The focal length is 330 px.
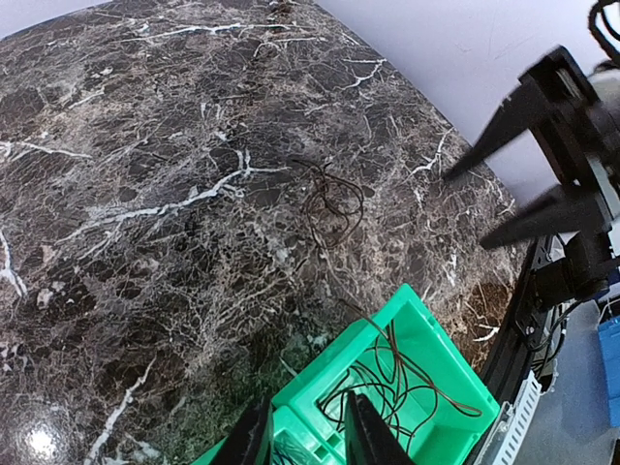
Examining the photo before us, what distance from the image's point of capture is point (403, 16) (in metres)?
0.532

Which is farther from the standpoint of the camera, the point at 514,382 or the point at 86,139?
the point at 514,382

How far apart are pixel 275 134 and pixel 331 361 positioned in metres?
0.251

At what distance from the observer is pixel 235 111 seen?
13.47 inches

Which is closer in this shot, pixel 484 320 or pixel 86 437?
pixel 86 437

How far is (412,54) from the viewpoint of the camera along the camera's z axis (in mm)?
568

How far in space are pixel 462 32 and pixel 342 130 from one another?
1.141 ft

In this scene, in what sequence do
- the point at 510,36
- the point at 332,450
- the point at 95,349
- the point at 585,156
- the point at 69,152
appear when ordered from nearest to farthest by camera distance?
the point at 585,156 < the point at 332,450 < the point at 95,349 < the point at 69,152 < the point at 510,36

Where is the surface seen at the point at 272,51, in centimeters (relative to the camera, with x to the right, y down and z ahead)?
(-4.1, -25.6, 41.9)

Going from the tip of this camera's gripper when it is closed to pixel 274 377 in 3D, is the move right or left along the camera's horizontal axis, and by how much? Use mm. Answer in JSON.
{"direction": "left", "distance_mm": 23}

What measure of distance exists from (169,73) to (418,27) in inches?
18.59

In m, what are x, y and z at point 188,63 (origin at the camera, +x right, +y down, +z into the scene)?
(-0.137, -0.206, 0.351)

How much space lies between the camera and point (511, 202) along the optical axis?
0.498m

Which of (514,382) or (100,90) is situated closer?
(100,90)

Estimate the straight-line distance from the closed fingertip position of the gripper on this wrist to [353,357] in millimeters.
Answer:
99

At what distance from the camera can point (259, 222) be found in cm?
29.5

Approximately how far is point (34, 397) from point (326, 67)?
0.515 meters

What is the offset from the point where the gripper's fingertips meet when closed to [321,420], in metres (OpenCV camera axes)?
(0.008, 0.048, 0.070)

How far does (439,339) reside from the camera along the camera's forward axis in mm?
217

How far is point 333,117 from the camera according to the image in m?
0.399

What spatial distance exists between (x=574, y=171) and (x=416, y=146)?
0.303 meters

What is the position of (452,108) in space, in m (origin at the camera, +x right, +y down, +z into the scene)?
(0.296, -0.247, 0.574)

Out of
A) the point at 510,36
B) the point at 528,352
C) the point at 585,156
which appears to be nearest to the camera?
the point at 585,156

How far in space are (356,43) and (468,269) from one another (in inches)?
16.95

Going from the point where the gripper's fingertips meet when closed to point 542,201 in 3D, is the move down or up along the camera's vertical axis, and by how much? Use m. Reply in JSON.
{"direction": "up", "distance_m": 0.075}

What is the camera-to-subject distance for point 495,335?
0.348 metres

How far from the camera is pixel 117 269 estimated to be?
229 millimetres
